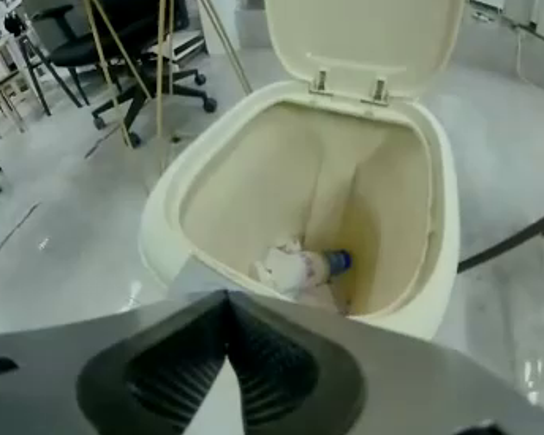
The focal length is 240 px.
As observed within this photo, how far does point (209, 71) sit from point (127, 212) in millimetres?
1080

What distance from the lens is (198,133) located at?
0.90 meters

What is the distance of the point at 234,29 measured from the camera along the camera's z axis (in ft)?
4.75

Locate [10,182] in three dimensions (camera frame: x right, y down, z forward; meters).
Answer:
(-1.320, -0.116, 0.783)

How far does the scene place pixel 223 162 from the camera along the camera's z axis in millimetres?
225

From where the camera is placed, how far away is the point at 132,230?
2.120 ft

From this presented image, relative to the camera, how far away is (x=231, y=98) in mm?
1066

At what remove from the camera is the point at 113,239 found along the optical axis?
62.4 cm

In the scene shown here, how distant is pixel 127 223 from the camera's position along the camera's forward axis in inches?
25.84

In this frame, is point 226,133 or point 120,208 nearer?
point 226,133

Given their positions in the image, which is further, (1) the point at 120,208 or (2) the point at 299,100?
(1) the point at 120,208

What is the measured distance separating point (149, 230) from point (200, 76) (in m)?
1.31

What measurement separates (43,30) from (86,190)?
3.231 ft

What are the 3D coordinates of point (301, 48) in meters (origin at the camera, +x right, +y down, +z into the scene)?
(0.040, -0.191, 0.234)

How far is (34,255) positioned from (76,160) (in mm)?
499

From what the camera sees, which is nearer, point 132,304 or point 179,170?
point 179,170

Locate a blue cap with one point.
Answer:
[332, 264]

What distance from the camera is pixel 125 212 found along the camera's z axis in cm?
68.1
